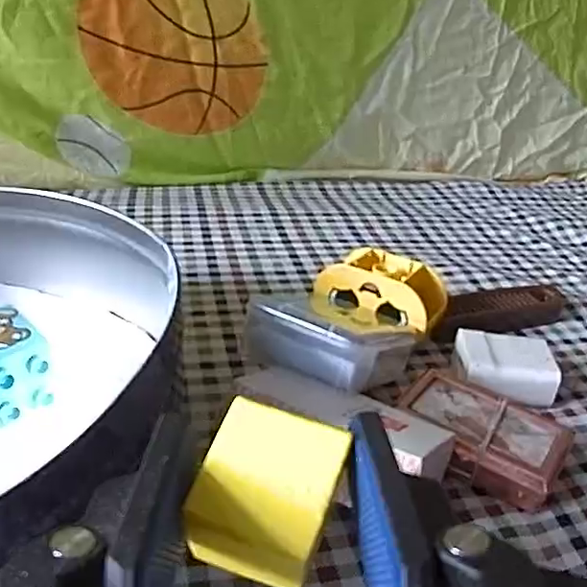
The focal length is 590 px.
If a box is put right beside the blue bear cube at <0, 352> on its left-hand side in the picture, is it horizontally closer to the yellow block at <256, 507> than the blue bear cube at <0, 352> is? Format: JSON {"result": "no"}
If a person has spotted the blue bear cube at <0, 352>, is looking rightward in the picture the right advice for finding the yellow block at <256, 507>? Format: JSON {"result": "yes"}
Moving straight at a fixed speed, which of the yellow block at <256, 507> or the blue bear cube at <0, 352> would take the camera fewer seconds to touch? Format: JSON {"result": "the yellow block"}
